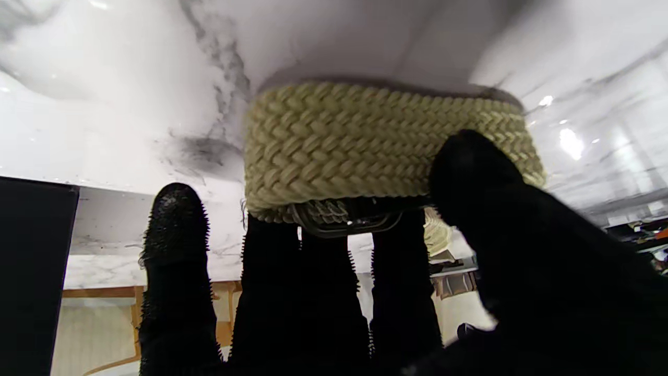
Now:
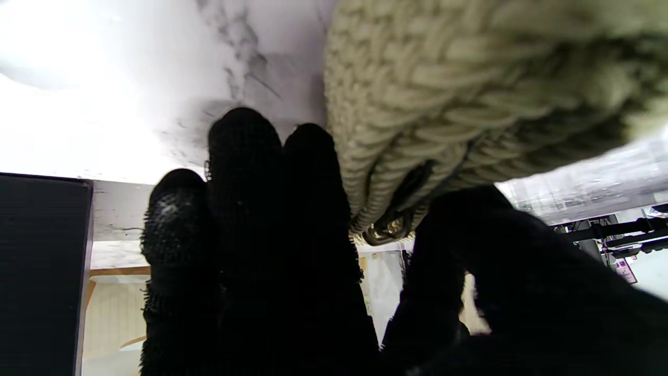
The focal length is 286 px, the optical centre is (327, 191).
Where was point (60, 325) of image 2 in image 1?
[39, 323]
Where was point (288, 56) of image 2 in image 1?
[268, 79]
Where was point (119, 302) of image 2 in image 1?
[84, 326]
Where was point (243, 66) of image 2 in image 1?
[231, 85]
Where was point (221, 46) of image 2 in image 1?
[212, 69]
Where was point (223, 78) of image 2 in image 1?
[213, 94]
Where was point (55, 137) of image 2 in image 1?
[53, 142]
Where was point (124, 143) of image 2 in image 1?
[117, 150]
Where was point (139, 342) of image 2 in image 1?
[102, 371]
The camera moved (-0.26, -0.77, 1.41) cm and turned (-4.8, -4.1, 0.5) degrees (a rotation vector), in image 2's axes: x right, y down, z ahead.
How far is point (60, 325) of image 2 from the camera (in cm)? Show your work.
Match in image 1: (39, 323)
Lens distortion: too large to triangulate
Depth by eye ≈ 10.5 cm
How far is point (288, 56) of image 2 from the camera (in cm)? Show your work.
Match in image 1: (268, 79)
Lens distortion: small
Without the rotation = (268, 79) rotated by (4.8, 4.1, -0.5) degrees = (286, 52)
Shift in y = 52 − 56 = -4 px, too small to triangulate
Depth by eye ≈ 7.0 cm
